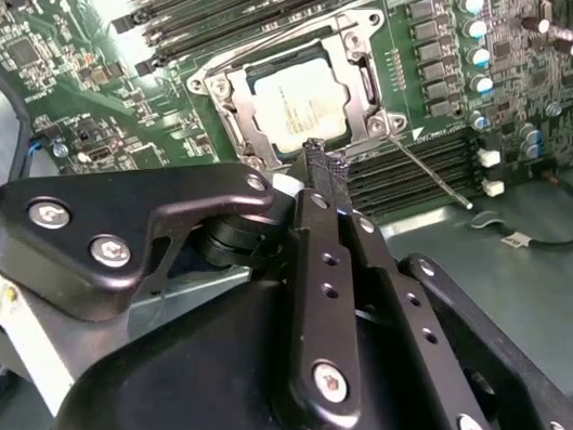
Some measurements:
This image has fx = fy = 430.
(1) i need the depth for the thin locking lever at (428, 171)
Reply in plain English.
Solution: From the viewpoint of this photo, the thin locking lever at (428, 171) is 24.5 cm away.
(2) How far into the scene is pixel (49, 308), counting from the camera? Reply in plain English.
Solution: From where the picture was taken, pixel (49, 308) is about 6.9 cm away.
(3) What distance is the cpu cover at (238, 122) from the camera at? Reply in plain English.
Solution: The distance between the lens and the cpu cover at (238, 122) is 22.5 cm.
(4) Pixel (98, 36) or pixel (206, 361), farther from camera? Reply in plain English.
Solution: Between pixel (98, 36) and pixel (206, 361), the one lying at greater depth is pixel (98, 36).
(5) How much distance lies between the cpu cover at (238, 122) and the thin locking lever at (428, 171), point to point? Reply in plain English.
Solution: In the real scene, the cpu cover at (238, 122) and the thin locking lever at (428, 171) are separated by 11.0 cm, point to point.
(6) What's nearer the camera in this picture, pixel (373, 3) or pixel (308, 240)? Reply in plain English.
Solution: Checking pixel (373, 3) against pixel (308, 240), the one with less depth is pixel (308, 240).
(7) How far back from the lens is pixel (193, 216)? Reply in plain English.
Solution: The range from the camera to pixel (193, 216) is 9.5 cm.
(8) Tell me how far into the scene pixel (465, 400) sits, measured from the camera. Reply in plain English.
Solution: Pixel (465, 400) lies at roughly 7.1 cm from the camera.
